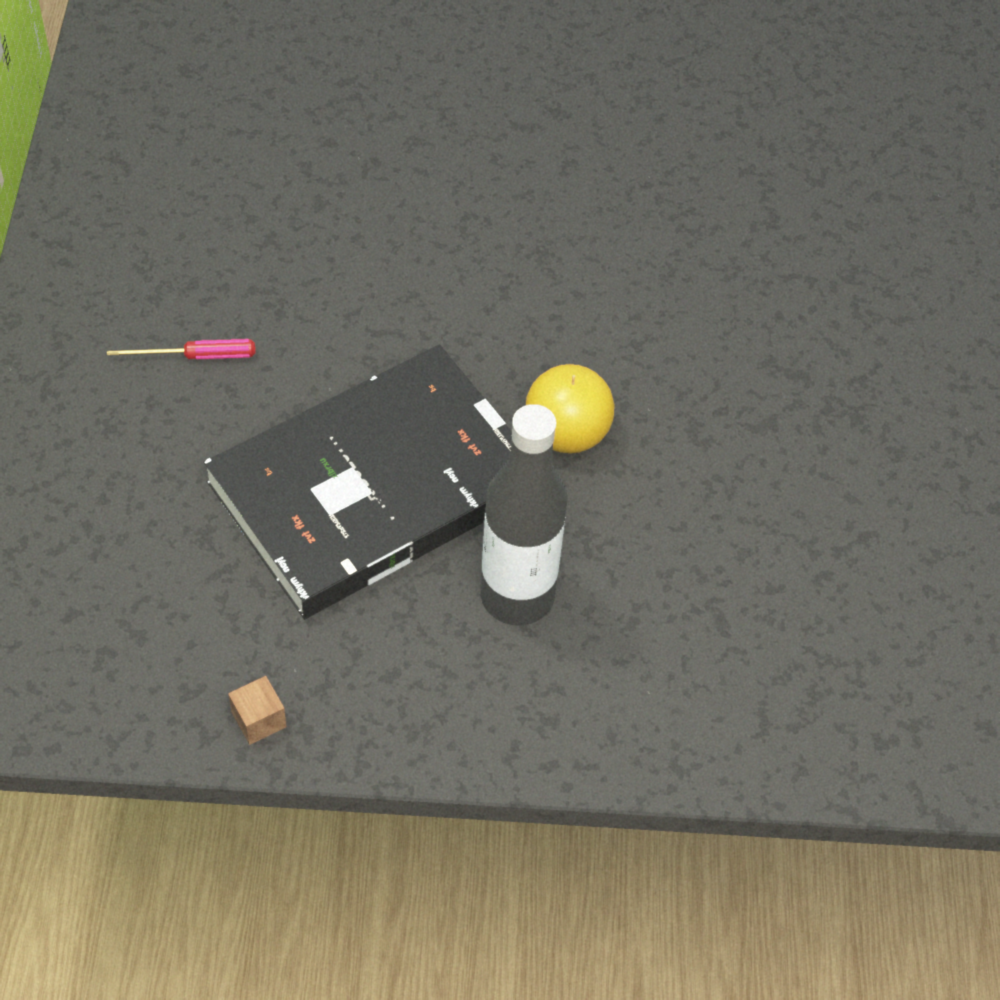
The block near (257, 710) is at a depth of 1.4 m.
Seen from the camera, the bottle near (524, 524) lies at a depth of 1.3 m.
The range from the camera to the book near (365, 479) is 1.5 m.
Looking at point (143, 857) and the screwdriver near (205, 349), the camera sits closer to the screwdriver near (205, 349).
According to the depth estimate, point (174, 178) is 1.7 m from the camera.
